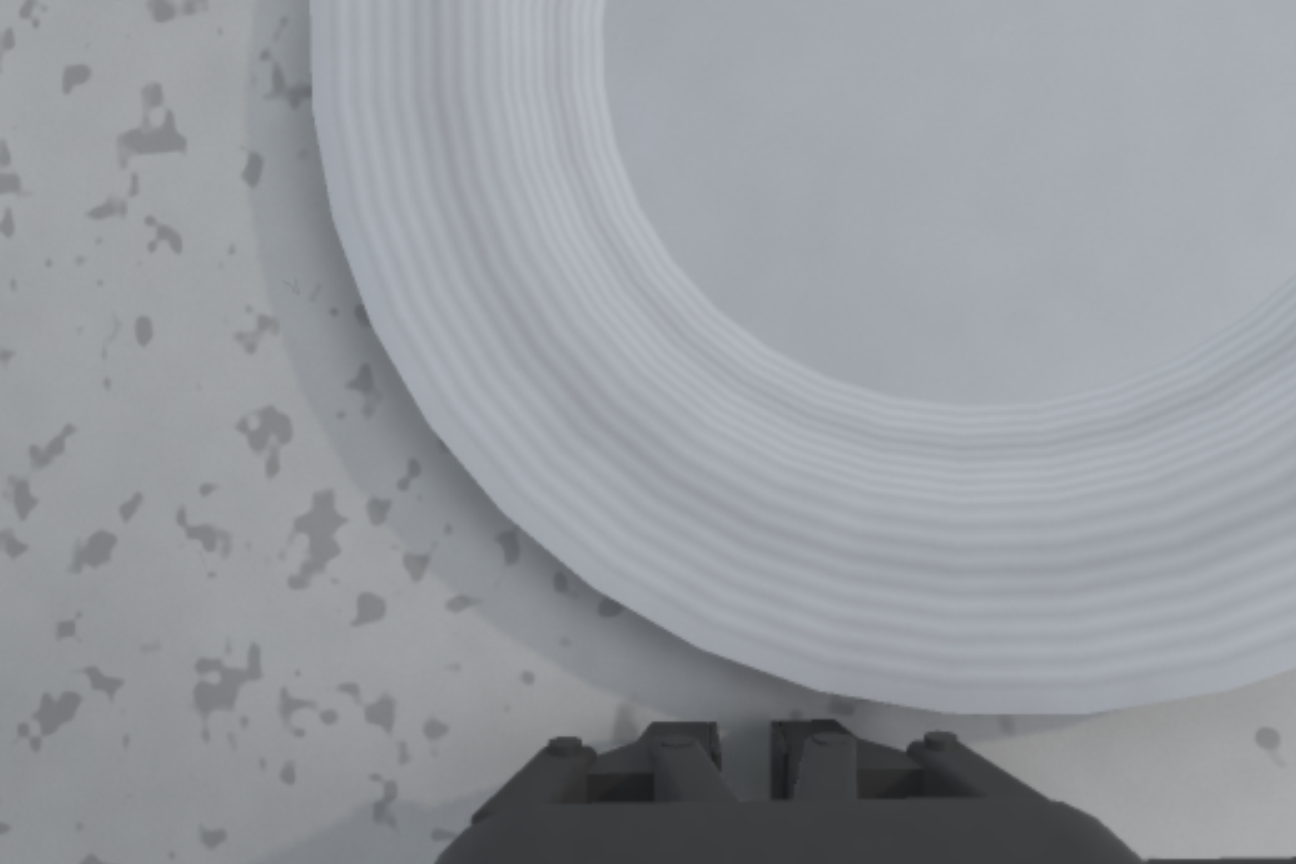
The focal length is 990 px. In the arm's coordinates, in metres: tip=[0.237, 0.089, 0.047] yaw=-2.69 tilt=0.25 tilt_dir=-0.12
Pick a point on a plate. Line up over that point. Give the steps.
Plate: at (897, 250)
Where the gripper would land: (748, 782)
Gap right in the image ≈ 0.024 m
Gap up in the image ≈ 0.083 m
Image right, in the arm's axes = (cos(yaw), sin(yaw)) = (cos(-2.69), sin(-2.69)) = (-0.900, -0.436)
Image up, in the arm's axes = (-sin(yaw), cos(yaw)) = (0.436, -0.900)
Move = gap right · image right + gap up · image up = 0.024 · (-0.900, -0.436) + 0.083 · (0.436, -0.900) = (0.015, -0.085) m
Target = tip + move = (0.237, 0.089) + (0.015, -0.085) = (0.252, 0.004) m
Distance to move = √(0.015² + (-0.085)²) = 0.086 m
Lined up before the move (within 0.02 m)? 0.086 ≥ 0.02, so no
